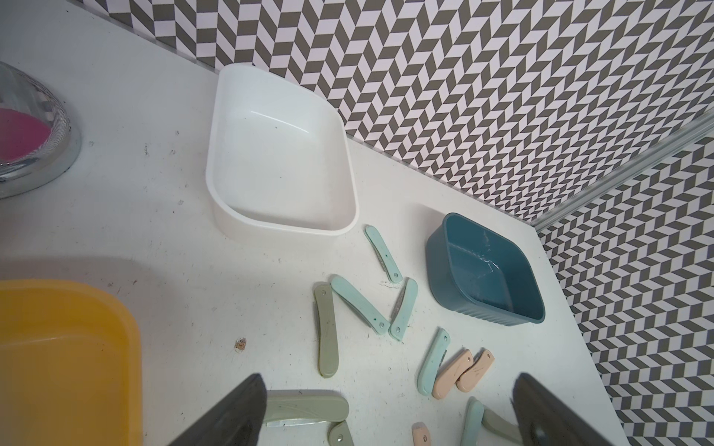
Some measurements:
Need the left-right offset of the olive knife located at (305,409) wrt the fingertips. Answer in cm.
=> 7.3 centimetres to the left.
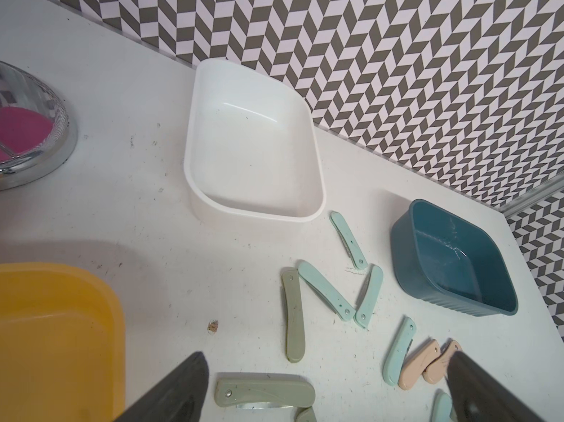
Need the left-right offset of the olive knife located at (264,392) wrt the fingertips. Answer in cm.
=> 5.3 centimetres to the left.
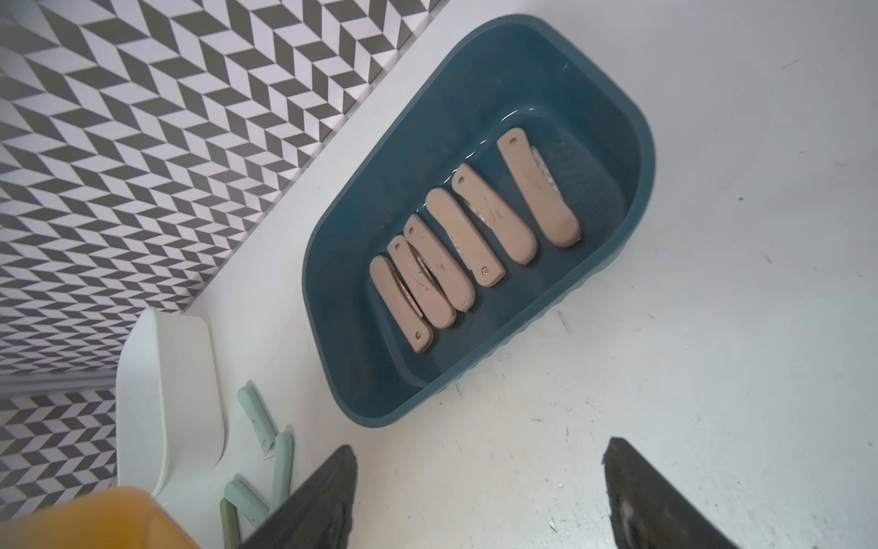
Need the left-right offset of the blue box located at (474,94) wrt the fingertips. Answer in cm.
=> 1.3 centimetres to the right.
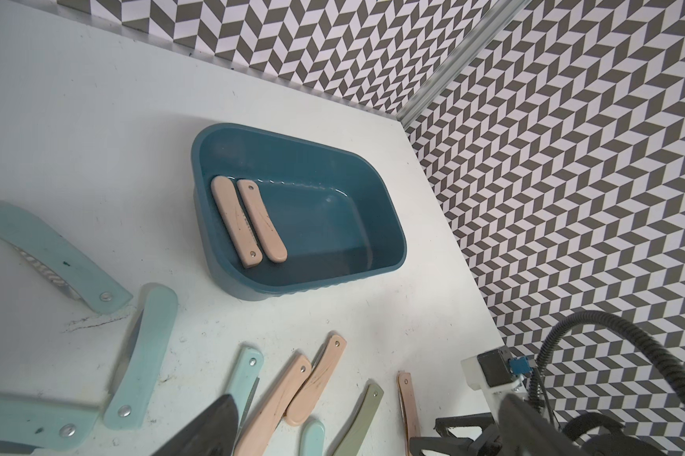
Need the left-right offset of the blue storage box located at (299,212) wrt the fingertips. Answer in cm.
=> 7.7 centimetres to the left.
